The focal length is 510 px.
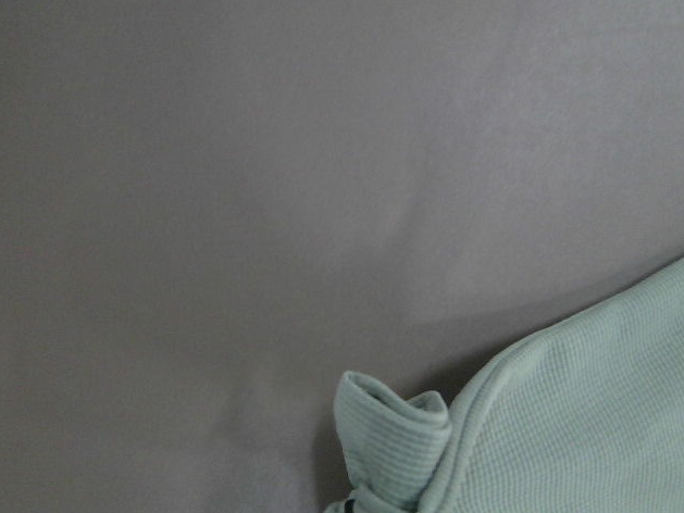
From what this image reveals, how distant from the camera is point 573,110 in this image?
8.54 inches

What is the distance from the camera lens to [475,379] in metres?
0.198

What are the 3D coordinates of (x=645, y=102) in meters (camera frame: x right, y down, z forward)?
(0.135, -0.069, 0.225)

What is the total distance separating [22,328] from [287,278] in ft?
0.307

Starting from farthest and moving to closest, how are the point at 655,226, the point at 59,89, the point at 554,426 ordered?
the point at 655,226, the point at 554,426, the point at 59,89

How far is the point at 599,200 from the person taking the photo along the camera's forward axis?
220 mm

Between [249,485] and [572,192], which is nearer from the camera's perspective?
[249,485]

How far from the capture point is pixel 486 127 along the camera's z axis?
0.209m

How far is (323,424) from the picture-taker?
0.197m

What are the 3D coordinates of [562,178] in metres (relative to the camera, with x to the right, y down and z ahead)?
(0.095, -0.033, 0.217)

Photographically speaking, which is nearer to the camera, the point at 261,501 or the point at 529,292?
the point at 261,501

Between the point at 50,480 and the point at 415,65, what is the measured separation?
0.206 meters

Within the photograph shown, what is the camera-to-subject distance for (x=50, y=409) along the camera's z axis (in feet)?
0.584

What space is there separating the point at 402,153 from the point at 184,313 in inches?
4.09

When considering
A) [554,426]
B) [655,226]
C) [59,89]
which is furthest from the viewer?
[655,226]

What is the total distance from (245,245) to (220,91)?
5.7 centimetres

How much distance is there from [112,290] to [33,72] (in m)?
0.080

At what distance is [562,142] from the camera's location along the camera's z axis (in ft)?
0.710

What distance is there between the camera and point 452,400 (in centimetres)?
19.6

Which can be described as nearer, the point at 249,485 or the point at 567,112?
the point at 249,485

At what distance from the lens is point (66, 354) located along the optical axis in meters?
0.179

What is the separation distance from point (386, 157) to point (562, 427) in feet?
0.426

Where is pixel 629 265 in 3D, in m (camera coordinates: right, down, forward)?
(0.127, 0.004, 0.224)
